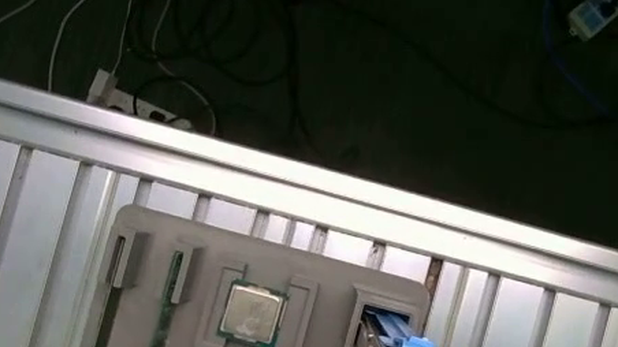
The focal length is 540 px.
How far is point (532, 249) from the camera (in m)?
0.366
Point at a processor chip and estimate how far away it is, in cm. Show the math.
Position in the image: (253, 309)
Edges: (244, 341), (260, 287)
Apparent size = sqrt((260 - 244)**2 + (341 - 287)**2) = 56 px
True size ~ 3.5 cm
Distance = focal length * true size / apparent size = 540 * 3.5 / 56 = 33.8 cm
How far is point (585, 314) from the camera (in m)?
0.366
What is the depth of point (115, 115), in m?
0.352
